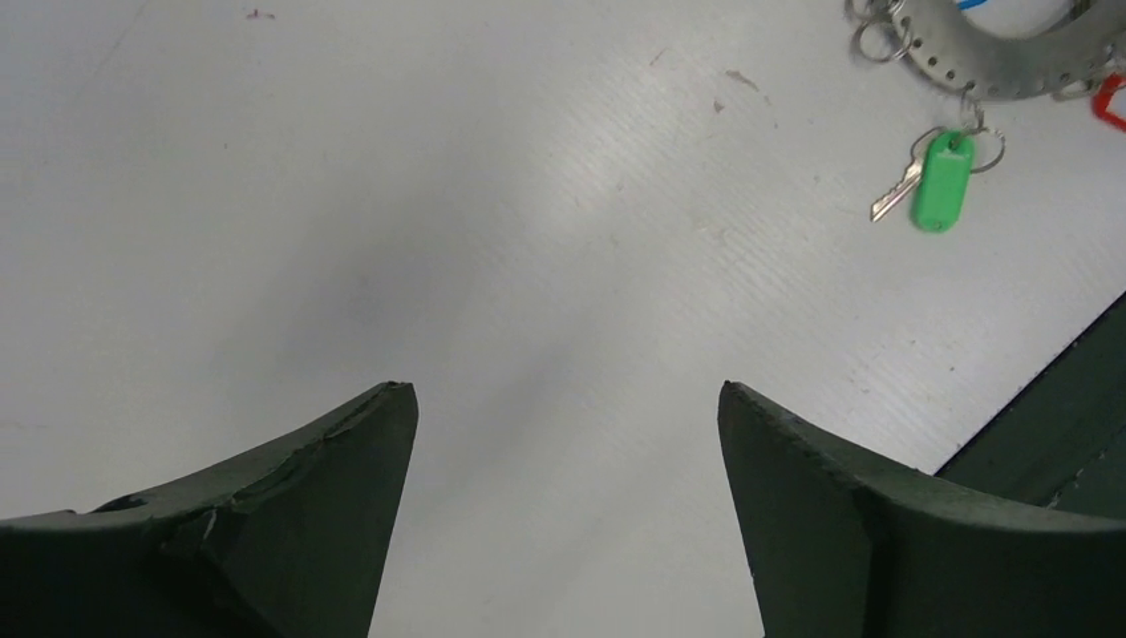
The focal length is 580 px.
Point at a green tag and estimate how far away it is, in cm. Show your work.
Location: (948, 165)
Edge pixels: (931, 230), (957, 130)
Apparent size = √((957 - 931)² + (230 - 130)²) = 103 px
True size ≈ 4.8 cm
Depth = focal length × true size / apparent size = 580 × 4.8 / 103 = 27.0 cm
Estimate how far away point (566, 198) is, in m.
0.272
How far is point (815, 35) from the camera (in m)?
0.260
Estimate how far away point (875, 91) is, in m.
0.268
